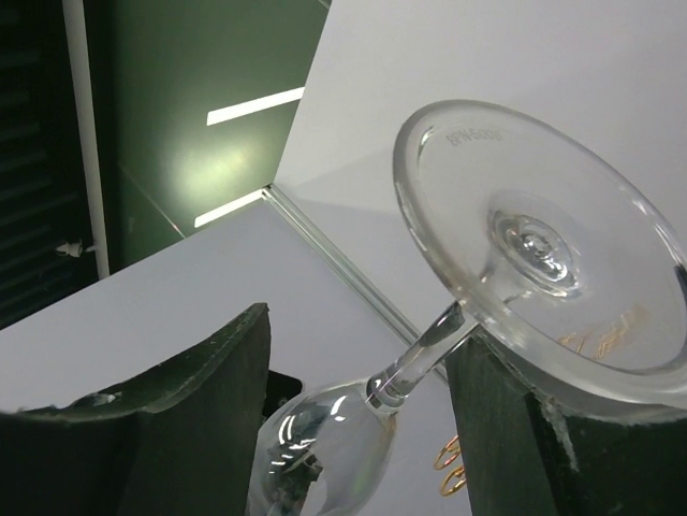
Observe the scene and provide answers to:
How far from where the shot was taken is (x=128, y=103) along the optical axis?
5.711 feet

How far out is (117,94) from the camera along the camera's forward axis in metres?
1.753

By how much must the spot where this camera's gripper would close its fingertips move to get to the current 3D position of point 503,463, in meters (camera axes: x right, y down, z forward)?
(0.025, 0.020, -0.066)

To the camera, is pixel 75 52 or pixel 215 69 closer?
pixel 215 69

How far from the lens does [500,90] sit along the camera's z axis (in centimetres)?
64.9

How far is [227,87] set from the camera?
4.363 feet

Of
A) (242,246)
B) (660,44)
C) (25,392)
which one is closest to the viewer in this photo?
(660,44)

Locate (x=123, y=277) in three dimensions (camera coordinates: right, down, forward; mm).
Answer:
(-410, 37, 884)

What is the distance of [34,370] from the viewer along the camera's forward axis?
753 mm

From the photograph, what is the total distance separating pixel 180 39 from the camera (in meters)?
1.361

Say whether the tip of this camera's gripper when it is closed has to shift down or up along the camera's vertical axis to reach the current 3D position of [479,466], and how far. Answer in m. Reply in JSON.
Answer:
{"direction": "down", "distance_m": 0.029}

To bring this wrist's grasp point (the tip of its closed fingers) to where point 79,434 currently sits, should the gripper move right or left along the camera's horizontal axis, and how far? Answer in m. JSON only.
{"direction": "left", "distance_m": 0.032}

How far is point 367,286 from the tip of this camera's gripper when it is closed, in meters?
0.868

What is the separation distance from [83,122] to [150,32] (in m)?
0.585

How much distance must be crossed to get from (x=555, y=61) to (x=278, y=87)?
2.538ft

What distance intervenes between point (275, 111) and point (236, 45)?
0.194m

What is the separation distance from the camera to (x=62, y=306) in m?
0.821

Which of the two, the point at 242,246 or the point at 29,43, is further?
the point at 29,43

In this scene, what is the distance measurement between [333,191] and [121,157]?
1403 millimetres

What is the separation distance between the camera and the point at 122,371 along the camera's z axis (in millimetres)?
790

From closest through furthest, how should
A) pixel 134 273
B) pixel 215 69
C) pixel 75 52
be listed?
pixel 134 273
pixel 215 69
pixel 75 52

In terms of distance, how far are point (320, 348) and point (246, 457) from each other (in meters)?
0.820

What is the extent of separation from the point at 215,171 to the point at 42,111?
813 millimetres

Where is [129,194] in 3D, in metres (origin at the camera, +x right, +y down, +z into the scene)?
(-0.967, -0.289, 2.135)

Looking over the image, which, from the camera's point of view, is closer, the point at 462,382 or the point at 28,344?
the point at 462,382

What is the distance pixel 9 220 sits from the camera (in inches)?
82.09

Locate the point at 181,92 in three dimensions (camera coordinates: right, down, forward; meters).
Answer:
(-0.508, -0.520, 1.481)
